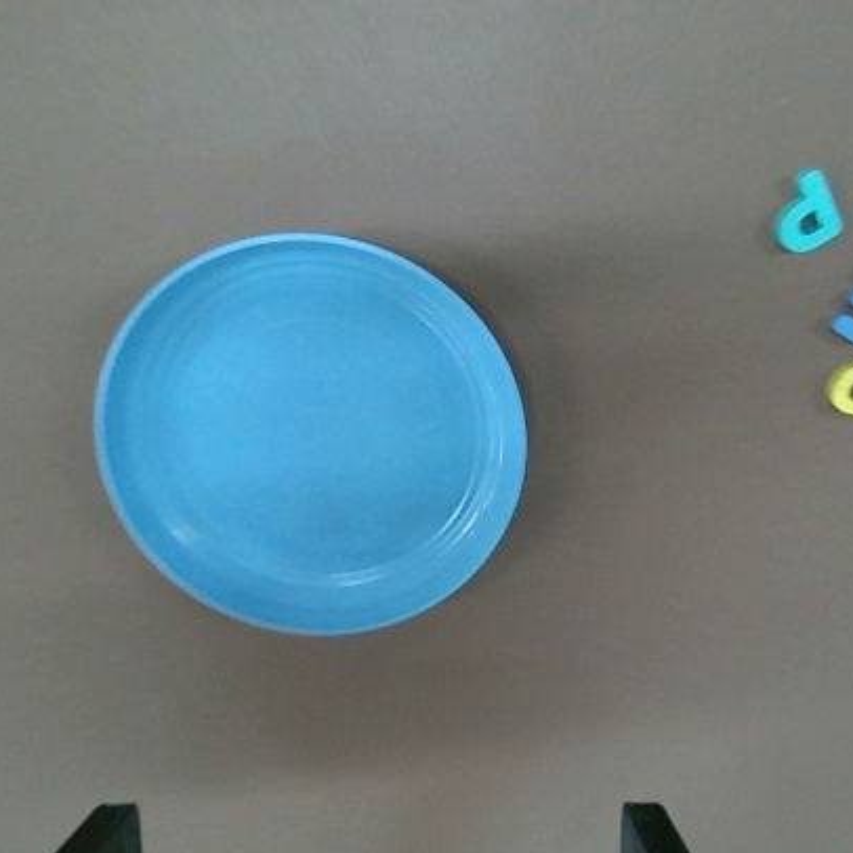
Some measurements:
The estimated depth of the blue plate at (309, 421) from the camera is 0.39 metres.
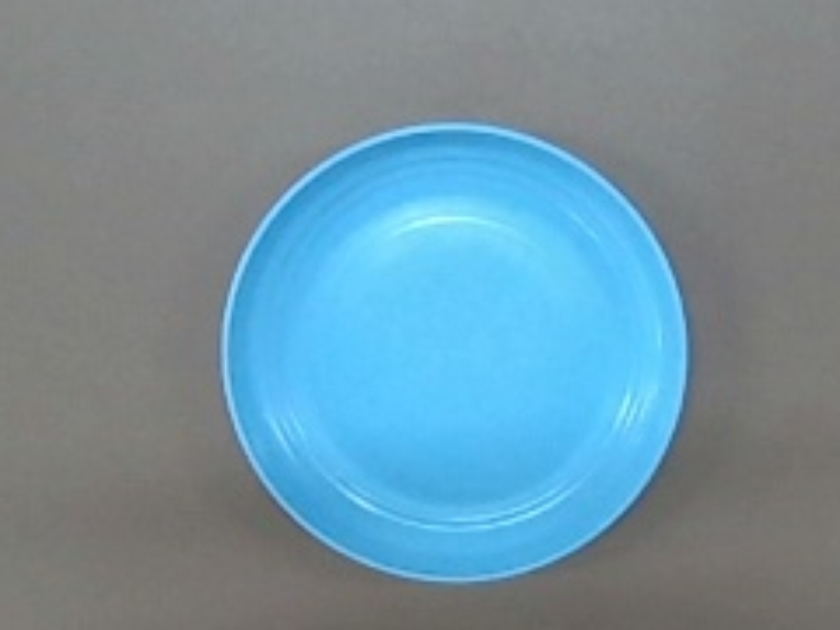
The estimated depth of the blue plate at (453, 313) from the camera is 0.60 metres.
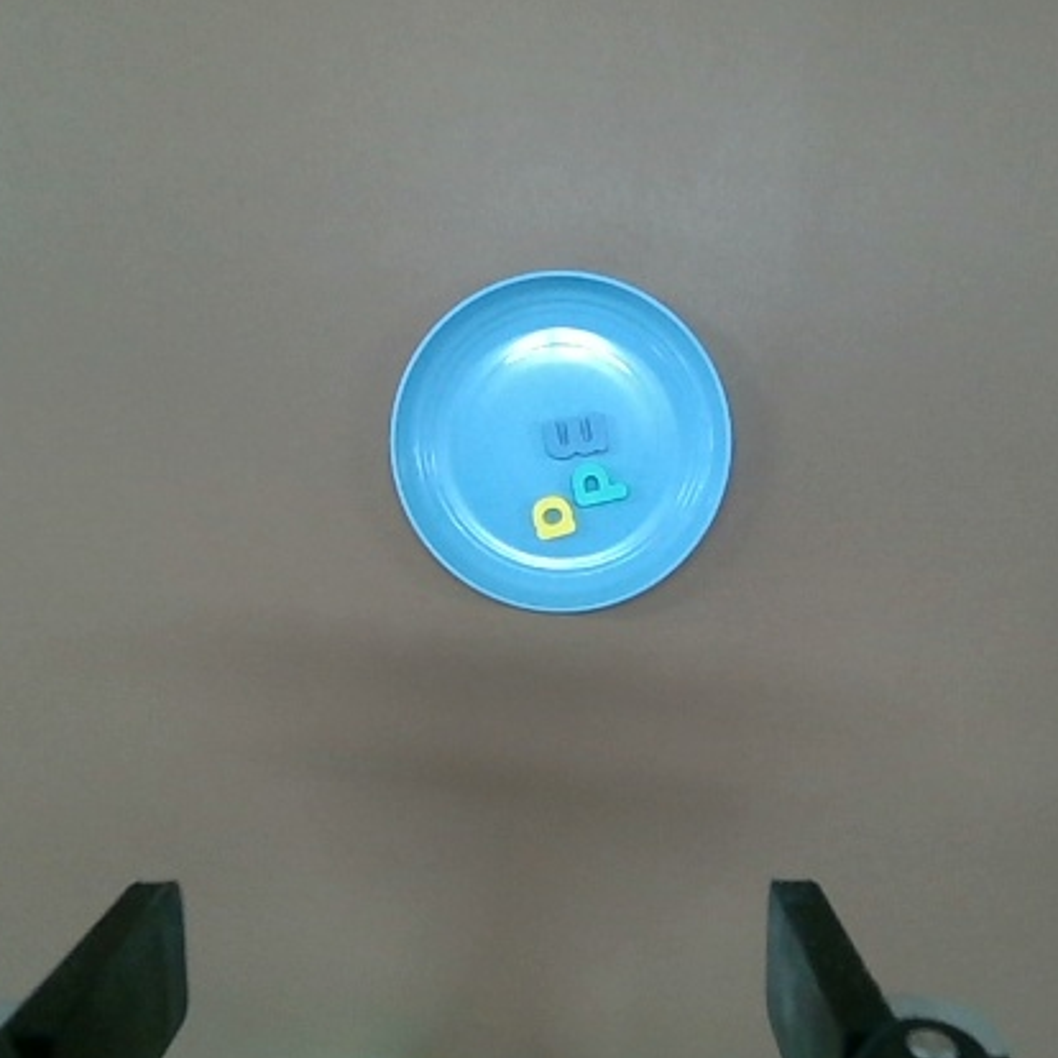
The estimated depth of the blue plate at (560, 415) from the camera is 0.59 metres.
